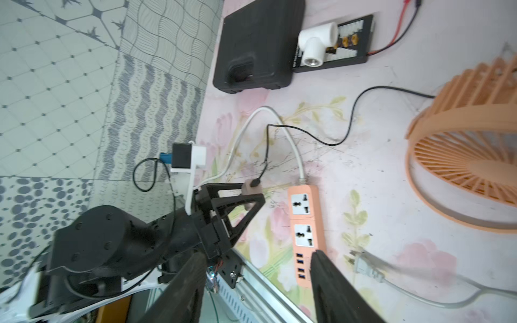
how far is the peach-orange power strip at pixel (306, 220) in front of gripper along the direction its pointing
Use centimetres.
approx. 18 centimetres
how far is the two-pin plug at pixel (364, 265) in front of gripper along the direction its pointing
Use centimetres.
approx. 11 centimetres
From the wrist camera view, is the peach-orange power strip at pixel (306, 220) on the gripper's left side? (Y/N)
N
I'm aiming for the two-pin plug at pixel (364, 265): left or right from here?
right
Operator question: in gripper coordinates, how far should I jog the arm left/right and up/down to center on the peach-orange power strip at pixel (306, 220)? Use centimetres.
9 centimetres to the right; 15 centimetres down
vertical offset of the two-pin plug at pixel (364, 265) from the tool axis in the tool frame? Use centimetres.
16 centimetres down
